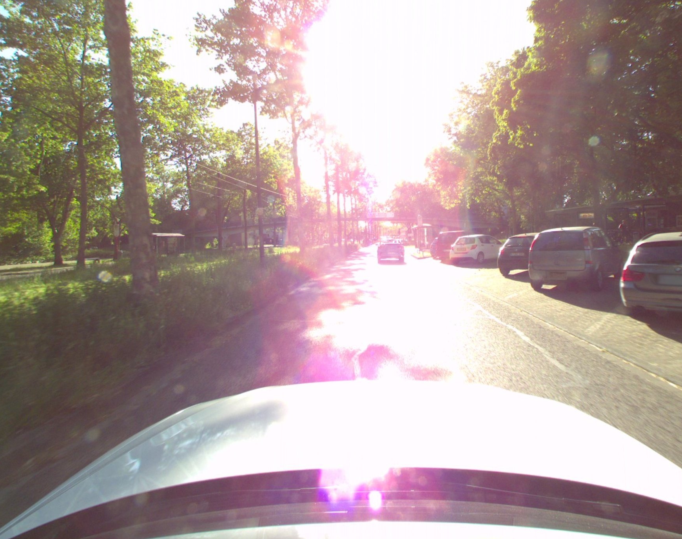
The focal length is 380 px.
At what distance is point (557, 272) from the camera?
9207 millimetres

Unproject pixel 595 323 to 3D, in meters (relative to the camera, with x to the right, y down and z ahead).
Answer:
(4.26, 0.89, 6.13)

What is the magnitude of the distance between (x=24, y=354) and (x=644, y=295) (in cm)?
797

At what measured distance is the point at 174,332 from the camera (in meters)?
5.44

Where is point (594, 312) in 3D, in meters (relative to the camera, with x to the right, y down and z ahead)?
(4.77, 0.79, 6.86)

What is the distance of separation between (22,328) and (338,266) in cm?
1708

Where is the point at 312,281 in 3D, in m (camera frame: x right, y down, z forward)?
(-0.98, 0.39, 14.11)

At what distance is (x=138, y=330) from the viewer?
4774mm

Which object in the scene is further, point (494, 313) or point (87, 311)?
point (494, 313)

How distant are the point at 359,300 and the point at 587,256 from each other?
5.62 m

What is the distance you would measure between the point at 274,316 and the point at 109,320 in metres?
3.03

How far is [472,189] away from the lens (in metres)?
41.1

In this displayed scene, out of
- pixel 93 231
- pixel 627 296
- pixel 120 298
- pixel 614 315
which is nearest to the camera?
pixel 120 298

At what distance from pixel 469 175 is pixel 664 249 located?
31917mm

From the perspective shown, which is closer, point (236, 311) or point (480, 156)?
point (236, 311)

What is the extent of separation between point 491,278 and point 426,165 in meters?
29.5

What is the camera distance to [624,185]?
26766 mm

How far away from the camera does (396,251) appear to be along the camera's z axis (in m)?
23.5

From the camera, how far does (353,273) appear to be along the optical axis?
1671 centimetres

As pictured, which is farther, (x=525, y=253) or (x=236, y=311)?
(x=525, y=253)

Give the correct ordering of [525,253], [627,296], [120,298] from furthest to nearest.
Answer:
[525,253]
[627,296]
[120,298]

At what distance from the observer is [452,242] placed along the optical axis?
2225cm

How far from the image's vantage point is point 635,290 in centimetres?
579
